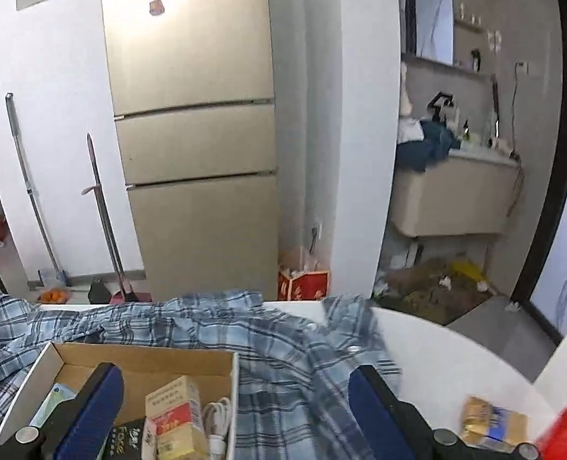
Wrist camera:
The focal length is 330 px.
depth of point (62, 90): 122.9cm
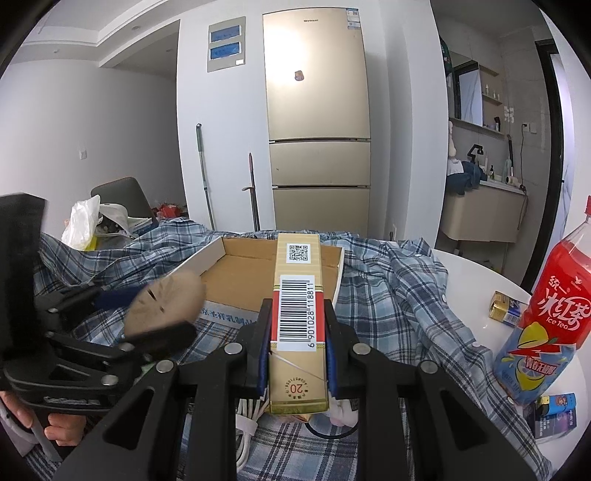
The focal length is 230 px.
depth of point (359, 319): 27.5cm
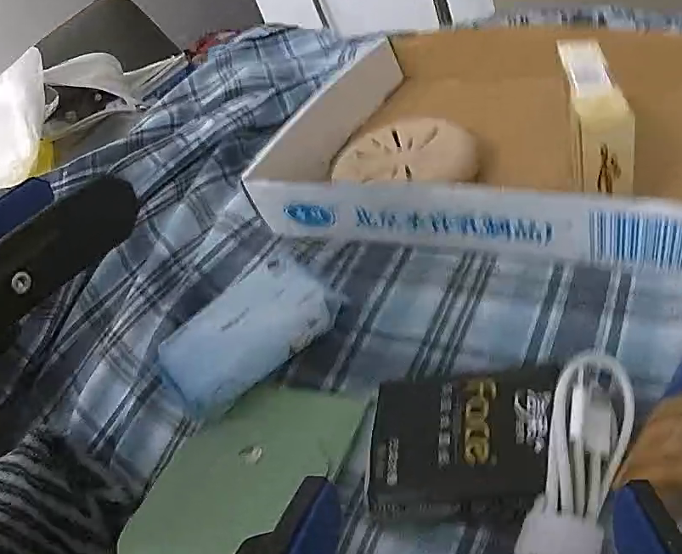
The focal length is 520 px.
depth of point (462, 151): 25.9cm
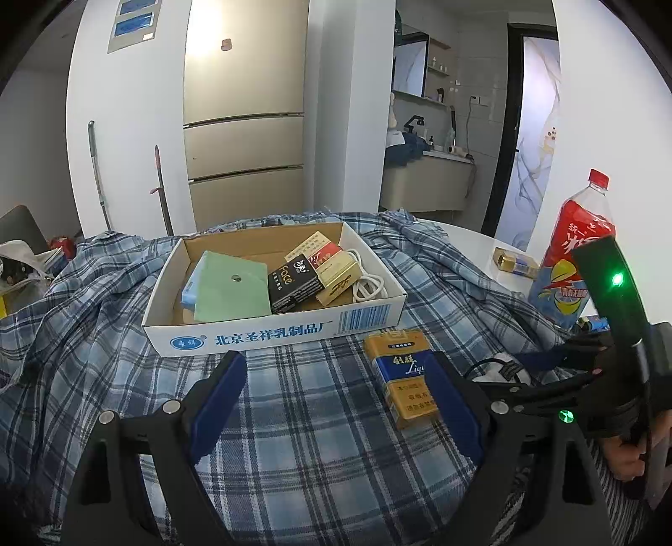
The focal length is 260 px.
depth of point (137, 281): 28.2cm
